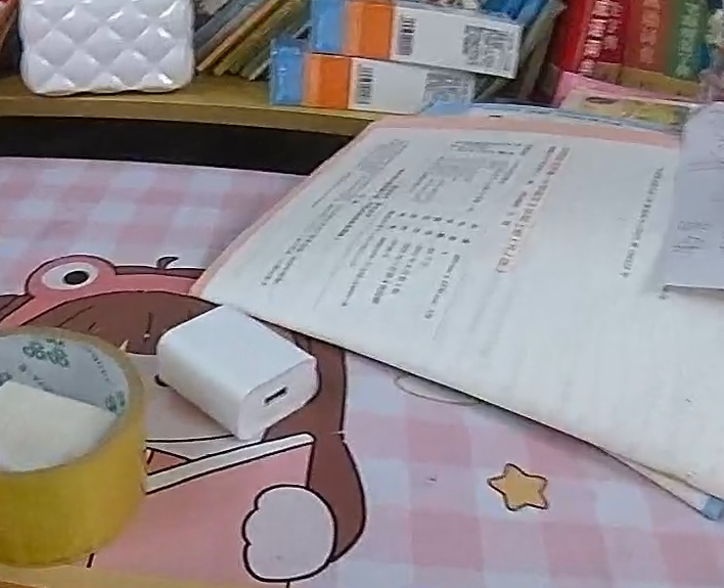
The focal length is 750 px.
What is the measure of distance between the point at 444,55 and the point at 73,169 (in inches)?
10.92

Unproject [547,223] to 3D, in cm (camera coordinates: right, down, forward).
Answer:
(9.3, -3.7, 37.5)

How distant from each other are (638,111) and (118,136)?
378 mm

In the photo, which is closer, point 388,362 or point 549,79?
point 388,362

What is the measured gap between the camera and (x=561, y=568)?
10.56 inches

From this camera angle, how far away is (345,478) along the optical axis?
29.3 cm

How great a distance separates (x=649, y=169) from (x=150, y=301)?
0.908 feet

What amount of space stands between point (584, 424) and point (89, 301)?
0.249 metres

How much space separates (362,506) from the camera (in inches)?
11.09

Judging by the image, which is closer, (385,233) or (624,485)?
(624,485)

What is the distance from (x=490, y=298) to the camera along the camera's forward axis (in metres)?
0.353

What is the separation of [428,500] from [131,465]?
0.378ft

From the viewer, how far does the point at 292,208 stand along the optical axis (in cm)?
43.2

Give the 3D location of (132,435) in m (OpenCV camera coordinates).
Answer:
(-0.076, 0.046, 0.243)

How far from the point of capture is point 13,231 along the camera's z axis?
43.4 cm

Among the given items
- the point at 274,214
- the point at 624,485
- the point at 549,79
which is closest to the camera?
the point at 624,485

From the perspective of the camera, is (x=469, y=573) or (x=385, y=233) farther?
(x=385, y=233)

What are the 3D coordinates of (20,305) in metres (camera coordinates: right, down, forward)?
(-0.174, 0.002, 0.365)

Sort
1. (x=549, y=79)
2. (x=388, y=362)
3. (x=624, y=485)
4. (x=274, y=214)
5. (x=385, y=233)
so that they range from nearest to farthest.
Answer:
(x=624, y=485)
(x=388, y=362)
(x=385, y=233)
(x=274, y=214)
(x=549, y=79)

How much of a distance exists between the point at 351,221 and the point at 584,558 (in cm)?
21.1

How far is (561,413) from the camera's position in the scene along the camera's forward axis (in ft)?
1.062

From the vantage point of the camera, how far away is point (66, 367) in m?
0.278

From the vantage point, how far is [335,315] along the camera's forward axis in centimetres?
36.3
